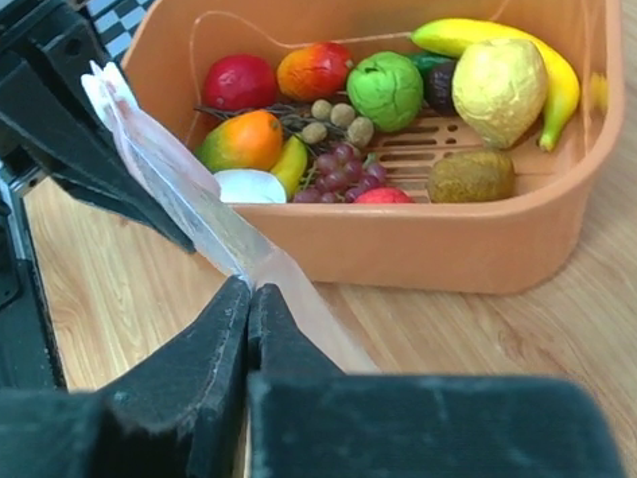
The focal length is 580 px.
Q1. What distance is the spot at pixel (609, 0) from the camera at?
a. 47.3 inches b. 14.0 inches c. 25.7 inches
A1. b

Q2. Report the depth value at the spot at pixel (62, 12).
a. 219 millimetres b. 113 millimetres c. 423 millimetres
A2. a

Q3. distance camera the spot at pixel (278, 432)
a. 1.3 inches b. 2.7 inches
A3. a

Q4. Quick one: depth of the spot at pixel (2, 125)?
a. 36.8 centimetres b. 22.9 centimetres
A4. b

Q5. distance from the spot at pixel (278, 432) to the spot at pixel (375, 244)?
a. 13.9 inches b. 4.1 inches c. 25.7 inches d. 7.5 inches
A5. a

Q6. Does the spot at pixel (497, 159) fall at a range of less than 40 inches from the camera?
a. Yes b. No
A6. a

